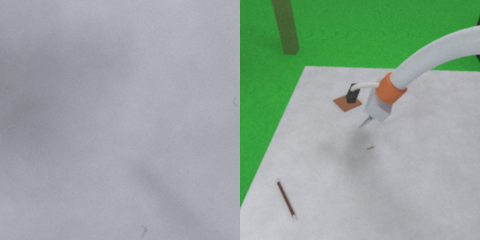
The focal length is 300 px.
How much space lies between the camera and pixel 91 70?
13.3 centimetres

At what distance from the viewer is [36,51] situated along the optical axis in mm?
126

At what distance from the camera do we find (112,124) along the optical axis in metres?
0.14

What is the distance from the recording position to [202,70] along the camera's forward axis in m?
0.14

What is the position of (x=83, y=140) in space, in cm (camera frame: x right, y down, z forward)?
(-1.7, 0.9, 14.1)

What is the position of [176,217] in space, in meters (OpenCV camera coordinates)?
(0.026, 0.046, 0.161)

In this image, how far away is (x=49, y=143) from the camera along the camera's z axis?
5.46 inches

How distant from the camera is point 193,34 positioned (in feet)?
0.45

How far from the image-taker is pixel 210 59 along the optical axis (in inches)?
5.61

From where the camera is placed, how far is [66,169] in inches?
5.66

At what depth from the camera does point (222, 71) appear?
145 millimetres
